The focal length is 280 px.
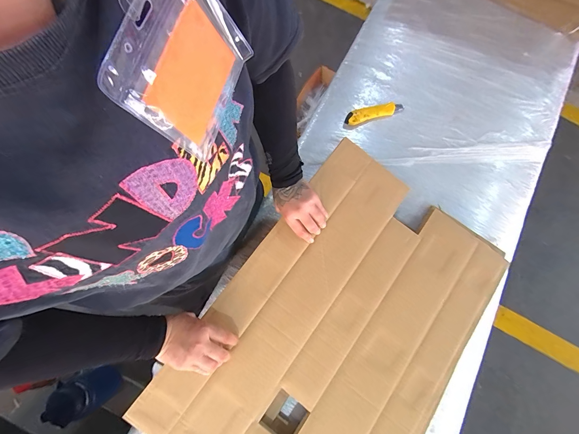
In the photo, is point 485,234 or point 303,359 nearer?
point 303,359

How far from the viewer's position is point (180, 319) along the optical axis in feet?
1.55

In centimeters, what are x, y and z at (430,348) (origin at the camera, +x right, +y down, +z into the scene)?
(27.9, 26.0, 54.6)

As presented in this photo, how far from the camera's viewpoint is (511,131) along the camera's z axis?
2.377ft

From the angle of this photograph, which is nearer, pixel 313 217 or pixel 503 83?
pixel 313 217

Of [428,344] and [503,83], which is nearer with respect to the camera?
[428,344]

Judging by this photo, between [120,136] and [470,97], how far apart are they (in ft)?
2.86

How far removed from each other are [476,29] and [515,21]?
0.386 feet

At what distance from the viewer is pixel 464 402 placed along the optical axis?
0.60 metres

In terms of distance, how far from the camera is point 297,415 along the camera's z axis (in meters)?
0.55

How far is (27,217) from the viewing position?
0.497 ft

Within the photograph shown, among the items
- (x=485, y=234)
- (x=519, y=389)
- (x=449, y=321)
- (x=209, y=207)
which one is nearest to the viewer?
(x=209, y=207)

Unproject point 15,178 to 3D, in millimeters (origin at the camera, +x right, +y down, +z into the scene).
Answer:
(-144, -20, 145)

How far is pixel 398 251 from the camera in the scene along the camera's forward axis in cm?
58.9

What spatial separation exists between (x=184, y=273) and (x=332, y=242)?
32.4 cm

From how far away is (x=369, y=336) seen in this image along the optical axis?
1.808ft

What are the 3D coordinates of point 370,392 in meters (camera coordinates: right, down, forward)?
(0.154, 0.334, 0.523)

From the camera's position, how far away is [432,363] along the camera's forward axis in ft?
1.77

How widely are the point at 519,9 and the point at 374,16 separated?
42.5 cm

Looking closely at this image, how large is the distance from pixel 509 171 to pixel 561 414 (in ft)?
4.23

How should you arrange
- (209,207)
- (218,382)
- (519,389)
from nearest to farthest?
1. (209,207)
2. (218,382)
3. (519,389)

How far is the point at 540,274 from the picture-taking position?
1.34m

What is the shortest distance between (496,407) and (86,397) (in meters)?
1.67
